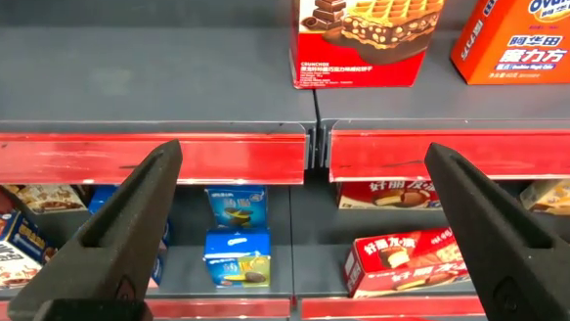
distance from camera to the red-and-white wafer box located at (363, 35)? 233 mm.
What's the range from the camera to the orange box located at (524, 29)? 233 mm.
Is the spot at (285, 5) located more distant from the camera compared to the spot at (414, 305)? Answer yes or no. No.
